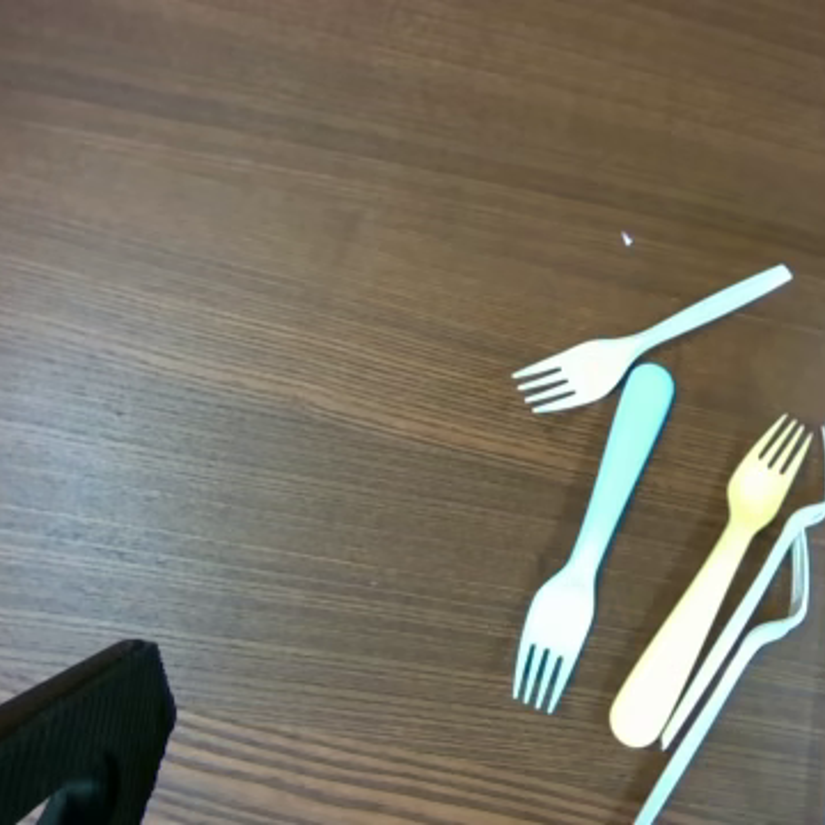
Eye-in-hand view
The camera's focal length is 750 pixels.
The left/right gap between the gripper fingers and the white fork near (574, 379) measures 0.02m right.
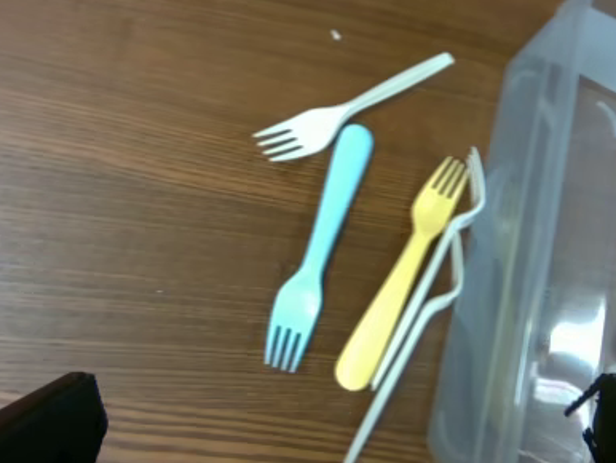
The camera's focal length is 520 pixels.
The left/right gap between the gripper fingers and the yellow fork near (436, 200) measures 0.06m right.
